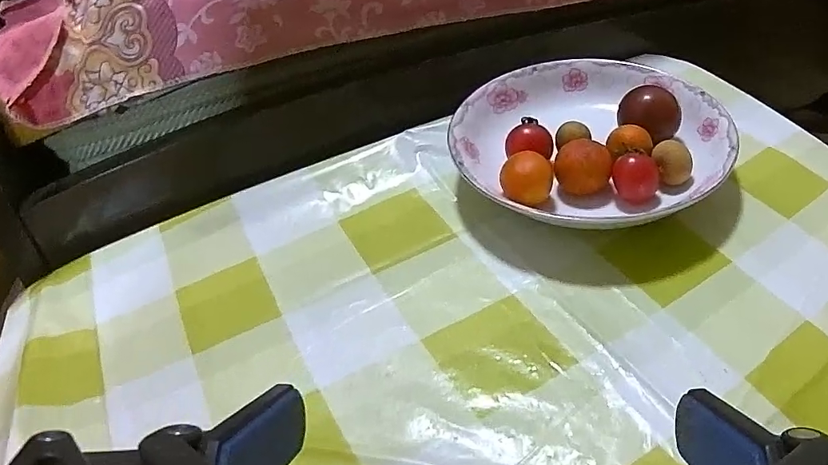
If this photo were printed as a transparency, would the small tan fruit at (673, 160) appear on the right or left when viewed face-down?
left
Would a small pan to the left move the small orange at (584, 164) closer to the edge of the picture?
yes
